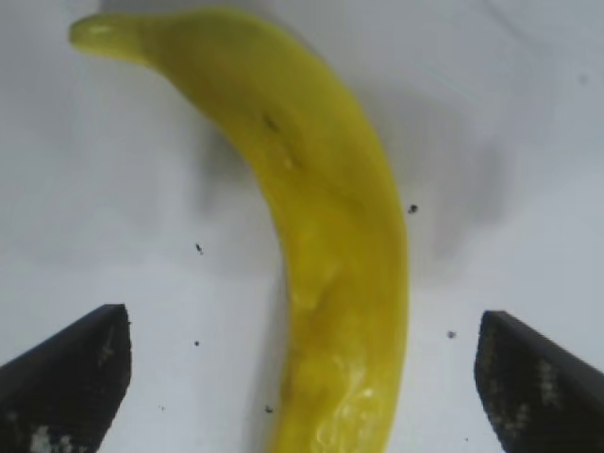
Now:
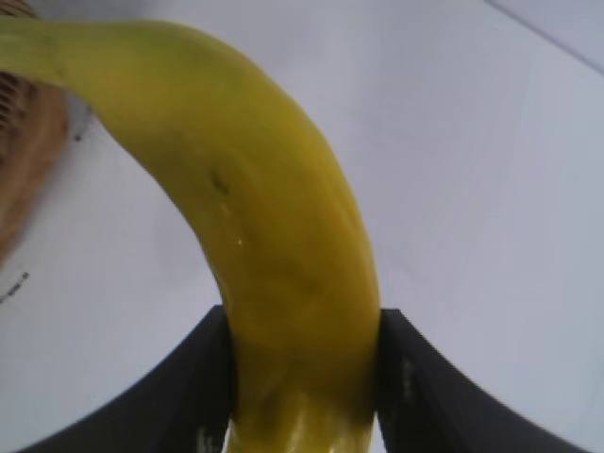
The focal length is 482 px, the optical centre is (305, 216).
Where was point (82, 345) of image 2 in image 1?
out of view
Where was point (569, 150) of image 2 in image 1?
out of view
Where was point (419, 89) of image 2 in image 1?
out of view
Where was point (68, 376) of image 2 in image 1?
out of view
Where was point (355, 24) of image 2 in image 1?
out of view
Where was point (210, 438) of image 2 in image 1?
on the gripper
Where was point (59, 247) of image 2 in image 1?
out of view
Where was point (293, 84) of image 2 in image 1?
out of view
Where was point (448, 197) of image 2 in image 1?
out of view
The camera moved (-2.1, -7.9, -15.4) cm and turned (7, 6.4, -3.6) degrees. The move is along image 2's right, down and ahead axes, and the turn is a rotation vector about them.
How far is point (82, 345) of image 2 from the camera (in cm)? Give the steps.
Match in image 1: out of view, so can't triangulate
Depth by eye ≈ 30.1 cm
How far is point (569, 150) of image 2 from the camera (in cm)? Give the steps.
Match in image 1: out of view, so can't triangulate
Depth by eye ≈ 33.9 cm
